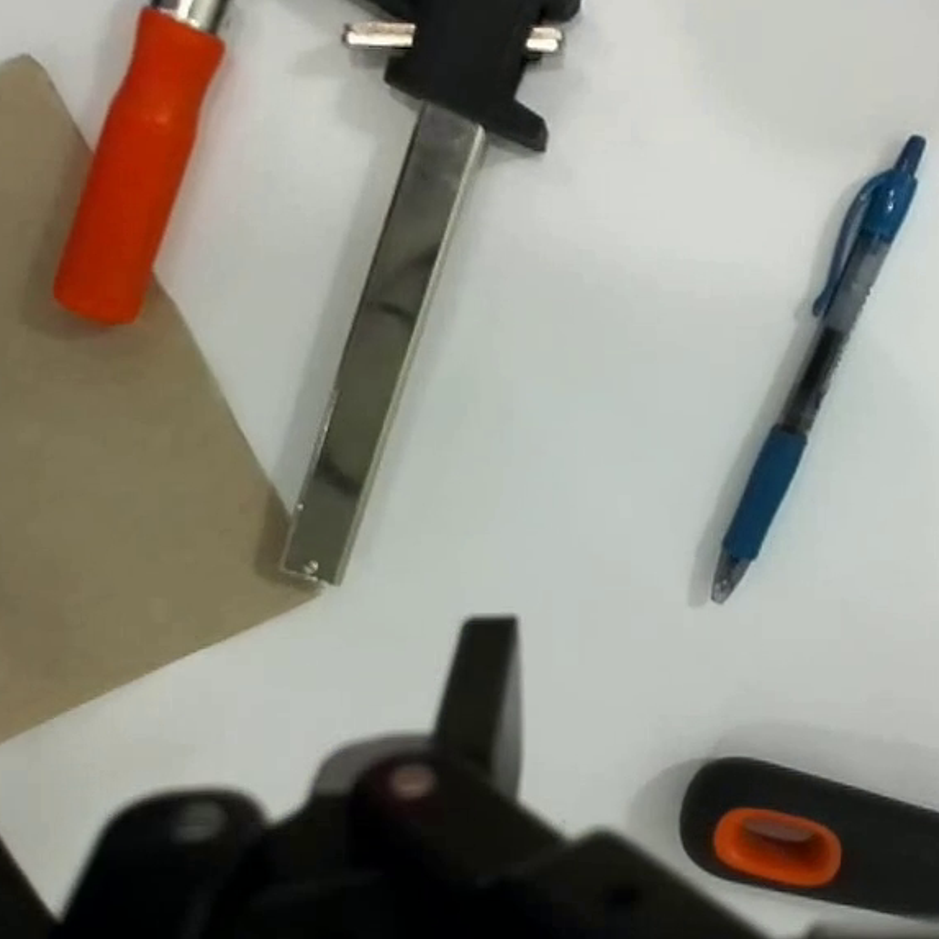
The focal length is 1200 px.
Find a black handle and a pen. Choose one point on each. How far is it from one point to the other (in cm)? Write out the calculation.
Black handle: at (916, 849), depth ≈ 34.3 cm
Pen: at (816, 377), depth ≈ 32.8 cm
Difference in the image plane ≈ 13.6 cm
Depth difference = 34.3 − 32.8 = 1.5 cm
Distance = √(difference in the image plane² + depth difference²) = √(13.6² + 1.5²) = 13.7 cm
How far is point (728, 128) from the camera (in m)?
0.325
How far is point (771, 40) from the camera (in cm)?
32.1
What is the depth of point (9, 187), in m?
0.319
